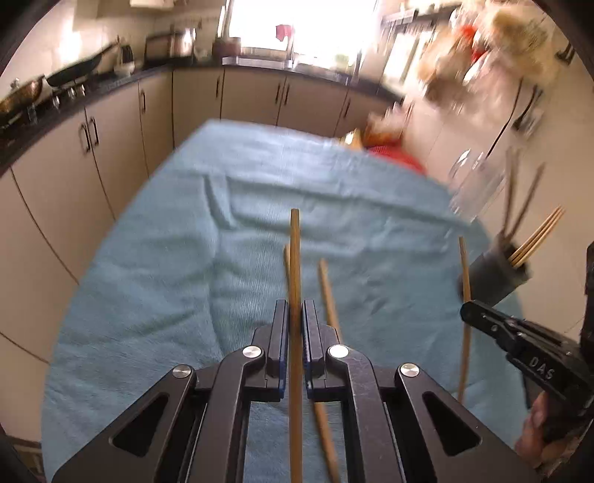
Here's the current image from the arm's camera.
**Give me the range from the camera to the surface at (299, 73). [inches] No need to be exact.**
40 inches

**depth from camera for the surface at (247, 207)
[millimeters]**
277 millimeters

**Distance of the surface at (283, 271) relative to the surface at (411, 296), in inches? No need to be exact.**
6 inches

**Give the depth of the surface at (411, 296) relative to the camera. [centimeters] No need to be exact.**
24 centimeters

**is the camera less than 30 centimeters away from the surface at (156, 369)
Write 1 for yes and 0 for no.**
1

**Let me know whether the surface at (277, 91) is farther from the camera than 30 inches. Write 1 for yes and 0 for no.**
1

